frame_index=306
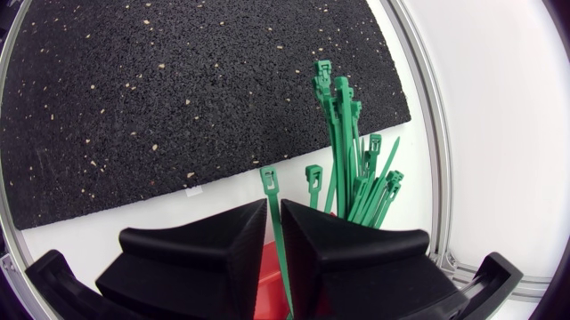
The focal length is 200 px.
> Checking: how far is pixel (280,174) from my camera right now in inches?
7.6
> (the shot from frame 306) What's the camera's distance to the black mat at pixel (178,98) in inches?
6.0
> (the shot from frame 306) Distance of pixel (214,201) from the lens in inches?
6.7
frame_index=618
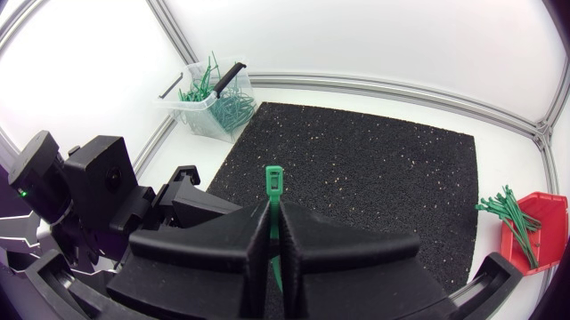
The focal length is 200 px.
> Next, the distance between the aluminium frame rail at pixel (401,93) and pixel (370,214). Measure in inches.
12.9
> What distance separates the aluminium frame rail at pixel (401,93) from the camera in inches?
17.3
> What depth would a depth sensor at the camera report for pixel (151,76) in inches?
24.2
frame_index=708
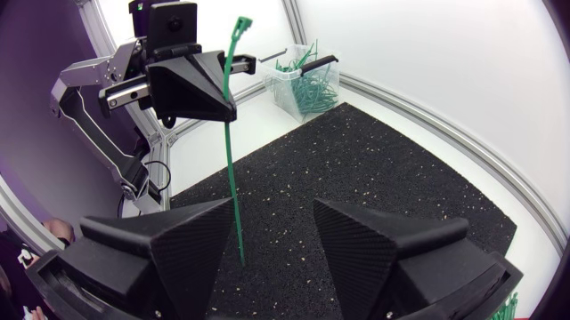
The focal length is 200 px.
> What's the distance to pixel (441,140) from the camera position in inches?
15.1
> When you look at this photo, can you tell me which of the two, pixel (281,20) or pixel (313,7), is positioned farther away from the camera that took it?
pixel (281,20)
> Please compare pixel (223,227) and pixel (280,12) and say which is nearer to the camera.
pixel (223,227)
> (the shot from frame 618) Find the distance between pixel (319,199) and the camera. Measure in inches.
14.6
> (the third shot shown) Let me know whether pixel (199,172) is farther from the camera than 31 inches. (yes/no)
No
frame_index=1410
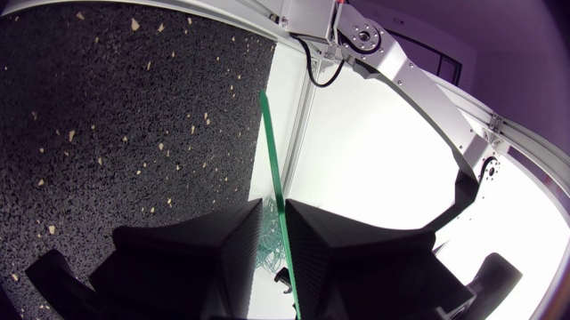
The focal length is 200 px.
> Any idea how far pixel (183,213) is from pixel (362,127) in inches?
24.2
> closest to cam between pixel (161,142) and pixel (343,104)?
pixel (161,142)
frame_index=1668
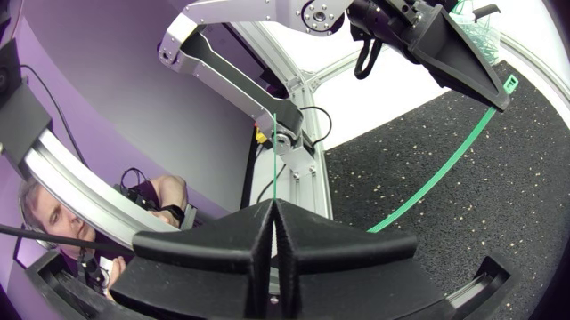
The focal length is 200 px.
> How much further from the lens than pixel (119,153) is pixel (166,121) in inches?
13.7
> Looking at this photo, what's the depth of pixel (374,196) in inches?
12.6
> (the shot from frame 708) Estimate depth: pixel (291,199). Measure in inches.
15.5
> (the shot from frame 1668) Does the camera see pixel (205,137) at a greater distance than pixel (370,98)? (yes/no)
Yes
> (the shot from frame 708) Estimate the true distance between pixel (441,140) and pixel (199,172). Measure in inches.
26.1
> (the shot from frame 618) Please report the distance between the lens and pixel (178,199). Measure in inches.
4.7
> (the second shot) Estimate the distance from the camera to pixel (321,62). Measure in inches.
21.3
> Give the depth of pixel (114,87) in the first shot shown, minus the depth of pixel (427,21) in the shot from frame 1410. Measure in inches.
-61.2
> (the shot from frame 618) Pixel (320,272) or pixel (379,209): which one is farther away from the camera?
pixel (379,209)
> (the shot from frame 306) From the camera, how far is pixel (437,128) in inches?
11.3
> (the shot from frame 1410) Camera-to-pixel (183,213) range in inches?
7.6
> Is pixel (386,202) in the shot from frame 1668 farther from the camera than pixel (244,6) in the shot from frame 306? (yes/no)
Yes
